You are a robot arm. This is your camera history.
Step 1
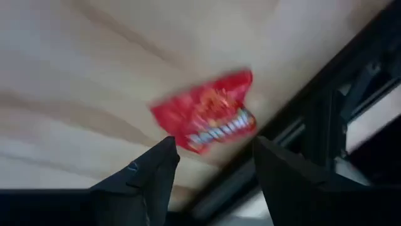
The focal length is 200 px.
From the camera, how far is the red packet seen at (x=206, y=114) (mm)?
174
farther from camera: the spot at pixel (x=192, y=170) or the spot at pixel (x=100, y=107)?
spot at pixel (x=192, y=170)
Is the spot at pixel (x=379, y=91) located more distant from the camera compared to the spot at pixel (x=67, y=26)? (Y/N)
Y
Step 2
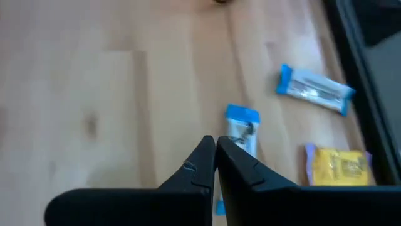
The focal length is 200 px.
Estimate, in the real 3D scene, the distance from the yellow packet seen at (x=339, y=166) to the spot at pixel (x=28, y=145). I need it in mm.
269
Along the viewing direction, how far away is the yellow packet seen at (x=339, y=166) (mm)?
197
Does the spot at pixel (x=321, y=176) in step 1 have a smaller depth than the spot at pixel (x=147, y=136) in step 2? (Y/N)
Y
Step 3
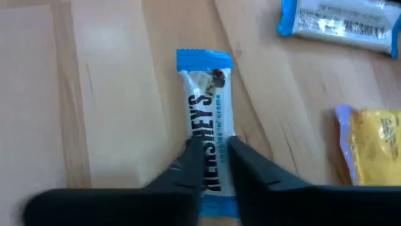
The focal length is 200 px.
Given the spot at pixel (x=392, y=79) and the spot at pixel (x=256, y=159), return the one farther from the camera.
spot at pixel (x=392, y=79)
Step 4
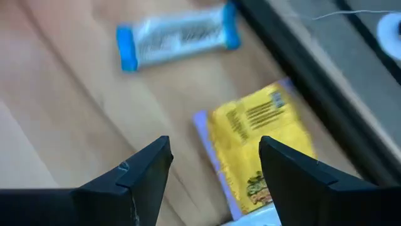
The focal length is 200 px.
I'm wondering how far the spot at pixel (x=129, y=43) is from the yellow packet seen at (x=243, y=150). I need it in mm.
112
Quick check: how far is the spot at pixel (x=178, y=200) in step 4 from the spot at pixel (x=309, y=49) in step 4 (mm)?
147
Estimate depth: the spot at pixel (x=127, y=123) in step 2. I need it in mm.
170
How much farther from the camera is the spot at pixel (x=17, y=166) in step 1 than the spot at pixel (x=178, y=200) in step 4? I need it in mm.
26
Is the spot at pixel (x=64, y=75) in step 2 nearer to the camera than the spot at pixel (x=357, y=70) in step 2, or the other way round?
spot at pixel (x=64, y=75) in step 2
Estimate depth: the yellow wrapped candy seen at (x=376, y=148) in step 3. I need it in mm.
86
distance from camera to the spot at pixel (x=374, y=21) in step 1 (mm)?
160
